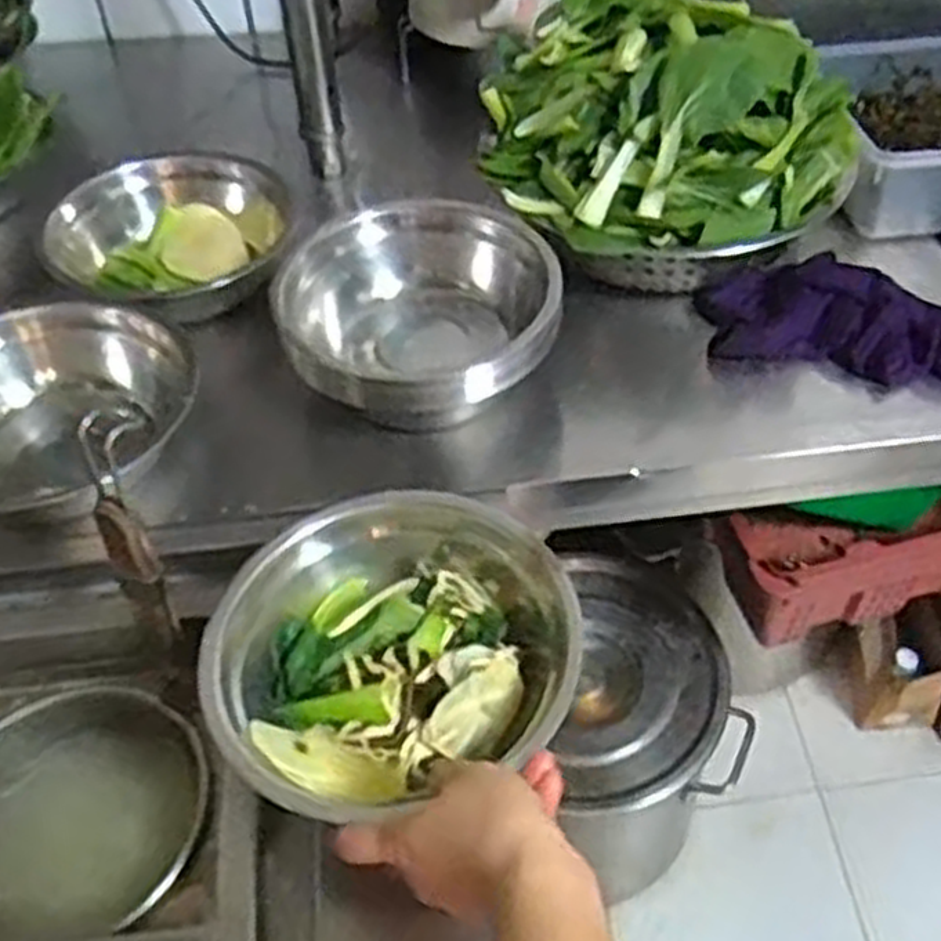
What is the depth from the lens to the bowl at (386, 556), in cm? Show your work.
Edge pixels: (197, 660), (582, 660)
Physical size parallel to the image plane ≈ 21.0 cm
Size in pixels = 582 - 197 = 385 px
Focal length ≈ 1070 px
Distance from the camera = focal length × physical size / size in pixels = 1070 × 21.0 / 385 = 58.4 cm
